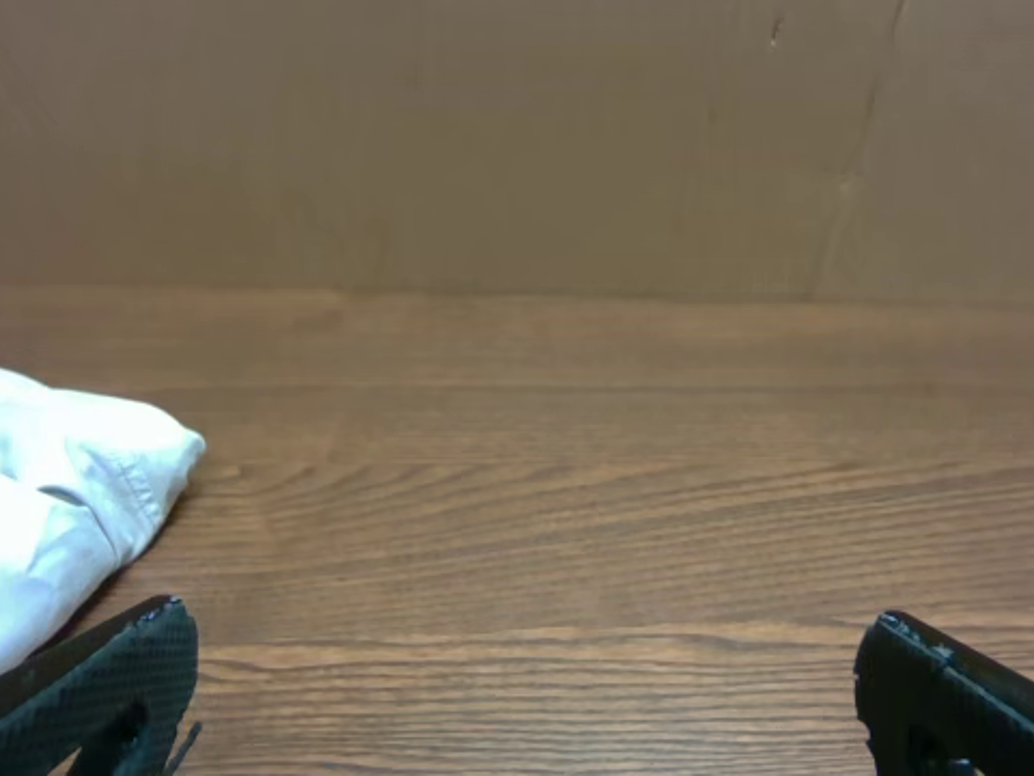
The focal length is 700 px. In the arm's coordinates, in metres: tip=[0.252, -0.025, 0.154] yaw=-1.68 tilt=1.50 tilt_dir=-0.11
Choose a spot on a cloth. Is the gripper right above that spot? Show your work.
Cloth: at (16, 477)
Where the gripper would land: below the image
Offset right in the image ≈ -0.195 m
Offset up in the image ≈ 0.155 m
Image right, in the arm's axes = (cos(yaw), sin(yaw)) = (cos(-1.68), sin(-1.68)) = (-0.109, -0.994)
Image up, in the arm's axes = (-sin(yaw), cos(yaw)) = (0.994, -0.109)
Move = offset right × image right + offset up × image up = -0.195 × (-0.109, -0.994) + 0.155 × (0.994, -0.109) = (0.175, 0.177) m
New position = tip + move = (0.252, -0.025) + (0.175, 0.177) = (0.427, 0.152) m
Distance to move = √(0.175² + 0.177²) = 0.249 m
Lined up (within 0.02 m)? 0.249 ≥ 0.02, so no
